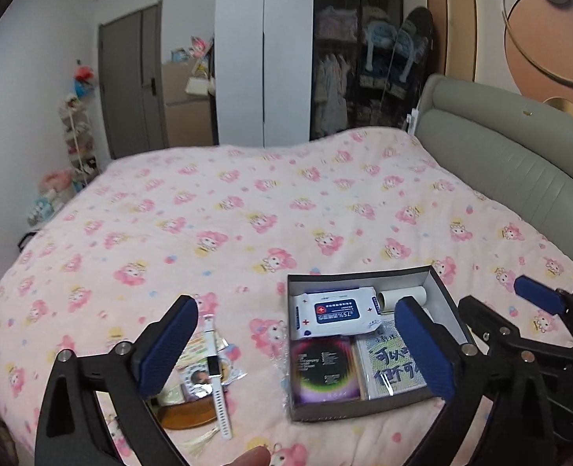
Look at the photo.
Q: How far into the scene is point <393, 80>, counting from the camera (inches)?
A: Estimated at 64.5 in.
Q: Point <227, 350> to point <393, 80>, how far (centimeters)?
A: Close to 223.3 cm.
